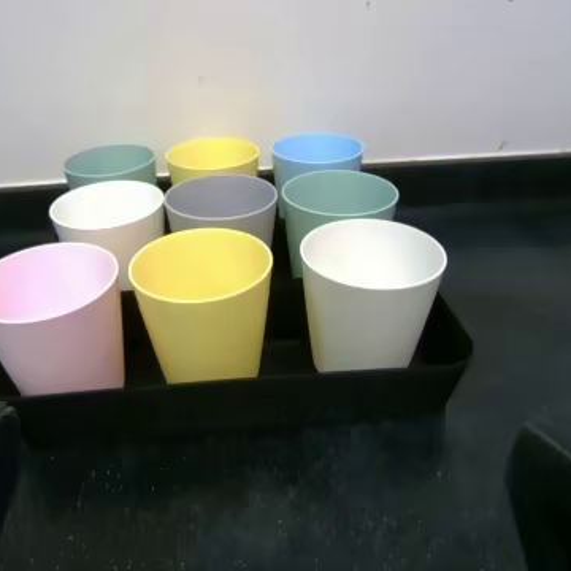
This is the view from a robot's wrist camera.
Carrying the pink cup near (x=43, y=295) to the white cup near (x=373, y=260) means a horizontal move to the right in the frame.
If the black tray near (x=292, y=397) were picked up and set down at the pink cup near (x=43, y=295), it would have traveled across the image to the left.
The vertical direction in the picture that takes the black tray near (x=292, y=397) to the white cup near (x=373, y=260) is up.
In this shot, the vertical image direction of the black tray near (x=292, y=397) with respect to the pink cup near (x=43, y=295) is down.
